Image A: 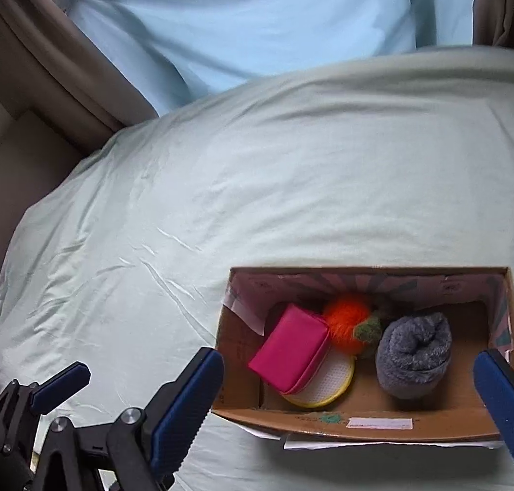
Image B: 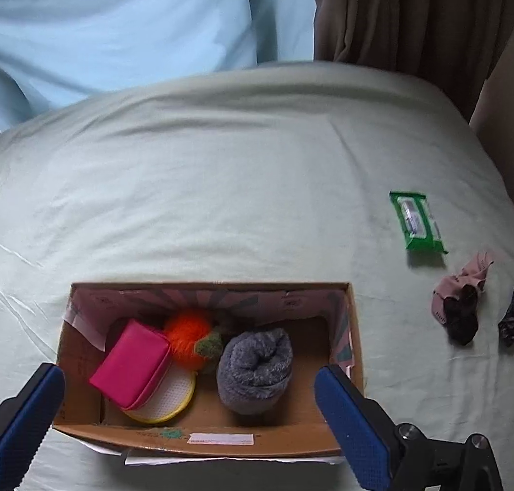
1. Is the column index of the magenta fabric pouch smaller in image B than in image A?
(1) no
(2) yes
(2)
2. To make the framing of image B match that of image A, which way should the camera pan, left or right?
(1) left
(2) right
(1)
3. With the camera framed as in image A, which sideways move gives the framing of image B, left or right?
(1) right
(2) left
(1)
